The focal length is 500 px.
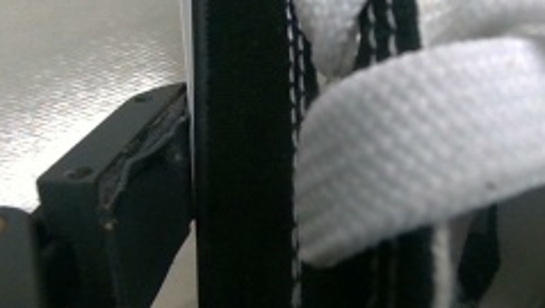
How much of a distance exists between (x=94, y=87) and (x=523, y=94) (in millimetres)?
349

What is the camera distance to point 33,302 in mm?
62

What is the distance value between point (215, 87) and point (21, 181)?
0.30 meters

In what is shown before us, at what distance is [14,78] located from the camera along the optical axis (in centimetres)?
35.9

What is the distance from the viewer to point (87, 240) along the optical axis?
0.08 meters

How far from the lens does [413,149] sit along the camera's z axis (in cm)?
5.2

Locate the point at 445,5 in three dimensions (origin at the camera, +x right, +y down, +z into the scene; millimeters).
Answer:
(21, -18, 57)

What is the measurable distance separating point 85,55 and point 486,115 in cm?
35.7

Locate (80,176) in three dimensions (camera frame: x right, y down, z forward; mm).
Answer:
(-28, 3, 78)

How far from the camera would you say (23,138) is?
35.2 centimetres

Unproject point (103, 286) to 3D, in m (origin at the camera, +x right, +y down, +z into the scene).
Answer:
(-0.024, 0.019, 0.079)

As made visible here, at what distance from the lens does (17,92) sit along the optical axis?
1.170ft

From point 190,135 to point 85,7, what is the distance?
32.1cm

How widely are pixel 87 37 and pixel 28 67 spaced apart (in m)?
0.04

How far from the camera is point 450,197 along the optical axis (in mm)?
51

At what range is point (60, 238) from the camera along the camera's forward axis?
0.08 metres

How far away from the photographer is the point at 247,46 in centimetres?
8.2
